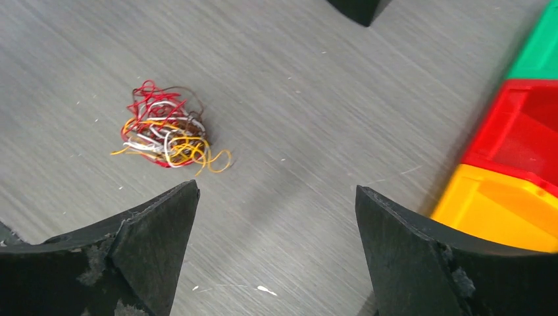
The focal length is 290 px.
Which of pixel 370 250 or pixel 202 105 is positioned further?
pixel 202 105

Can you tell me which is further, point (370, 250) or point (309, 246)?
point (309, 246)

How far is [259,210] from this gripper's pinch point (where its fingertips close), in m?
0.221

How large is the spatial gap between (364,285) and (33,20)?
0.561 meters

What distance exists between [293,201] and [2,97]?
40.8 cm

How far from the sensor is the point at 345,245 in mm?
361

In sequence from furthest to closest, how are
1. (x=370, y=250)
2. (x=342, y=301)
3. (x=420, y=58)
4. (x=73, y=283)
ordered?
(x=420, y=58) → (x=342, y=301) → (x=370, y=250) → (x=73, y=283)

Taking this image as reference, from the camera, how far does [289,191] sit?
0.366 m

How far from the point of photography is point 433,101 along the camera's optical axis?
0.376 meters

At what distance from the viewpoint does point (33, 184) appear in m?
0.365

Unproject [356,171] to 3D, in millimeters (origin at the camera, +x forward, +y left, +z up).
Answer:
(368, -99, -16)

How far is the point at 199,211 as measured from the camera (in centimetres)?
36.3

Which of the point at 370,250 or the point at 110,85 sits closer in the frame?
the point at 370,250

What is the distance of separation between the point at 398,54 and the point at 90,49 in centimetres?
41.4

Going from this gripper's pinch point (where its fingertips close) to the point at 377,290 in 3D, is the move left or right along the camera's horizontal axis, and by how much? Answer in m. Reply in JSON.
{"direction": "right", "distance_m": 0.043}

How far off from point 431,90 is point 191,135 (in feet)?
1.035

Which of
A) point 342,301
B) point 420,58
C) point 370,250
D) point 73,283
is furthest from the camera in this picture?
point 420,58

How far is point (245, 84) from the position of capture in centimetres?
37.6

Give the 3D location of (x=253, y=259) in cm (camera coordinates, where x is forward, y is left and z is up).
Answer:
(35.9, 3.5, -12.6)

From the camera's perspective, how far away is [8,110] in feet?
1.221

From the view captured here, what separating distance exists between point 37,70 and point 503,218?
0.641 metres

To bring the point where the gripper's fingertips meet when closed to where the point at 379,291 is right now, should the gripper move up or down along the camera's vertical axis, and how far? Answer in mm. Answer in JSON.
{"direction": "down", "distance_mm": 37}

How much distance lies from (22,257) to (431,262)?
0.090m

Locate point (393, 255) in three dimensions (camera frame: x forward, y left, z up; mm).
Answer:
(100, -40, -34)

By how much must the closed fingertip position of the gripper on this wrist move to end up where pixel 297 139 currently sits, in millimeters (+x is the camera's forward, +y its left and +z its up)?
(222, -24, 42)

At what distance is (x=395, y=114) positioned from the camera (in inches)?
14.73

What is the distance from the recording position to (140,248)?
9.1cm
